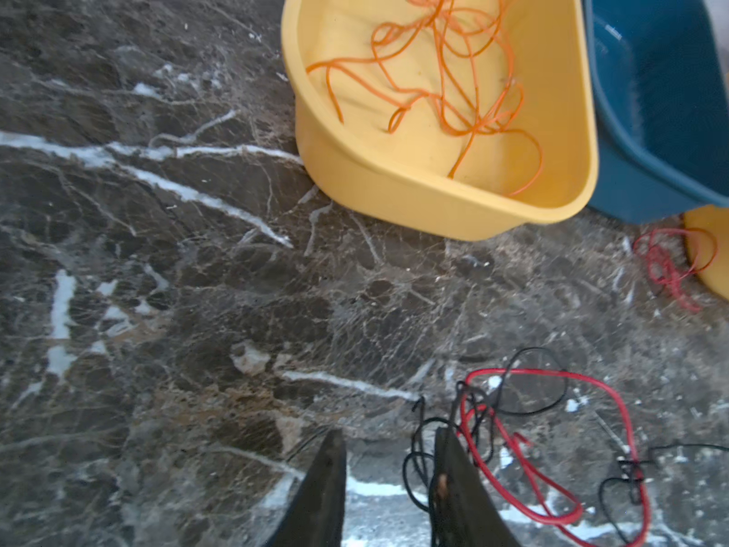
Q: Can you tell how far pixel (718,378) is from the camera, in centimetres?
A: 24.6 cm
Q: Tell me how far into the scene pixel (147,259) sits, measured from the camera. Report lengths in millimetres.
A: 146 mm
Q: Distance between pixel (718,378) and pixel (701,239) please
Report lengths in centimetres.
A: 11.7 cm
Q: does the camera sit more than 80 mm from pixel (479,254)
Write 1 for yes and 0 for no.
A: 1
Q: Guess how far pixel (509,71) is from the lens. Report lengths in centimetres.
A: 23.0 cm
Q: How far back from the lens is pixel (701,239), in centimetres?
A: 25.9 cm
